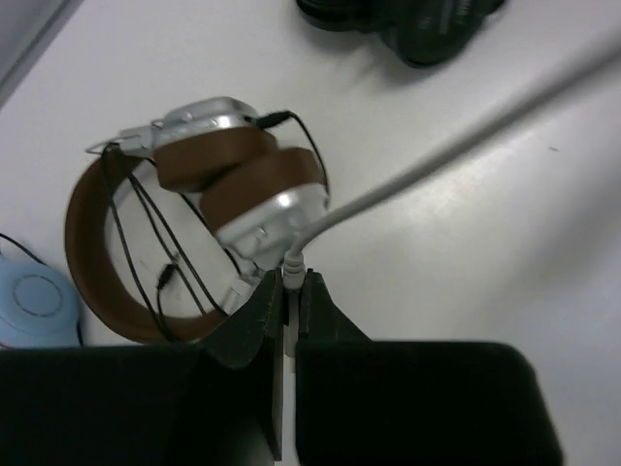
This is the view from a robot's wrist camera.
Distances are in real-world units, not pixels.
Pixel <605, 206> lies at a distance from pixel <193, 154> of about 0.25m.
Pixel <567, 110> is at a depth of 0.24m.
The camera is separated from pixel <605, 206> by 0.23m.
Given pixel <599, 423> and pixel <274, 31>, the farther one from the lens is pixel <274, 31>.
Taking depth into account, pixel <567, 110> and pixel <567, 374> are 0.17m apart.
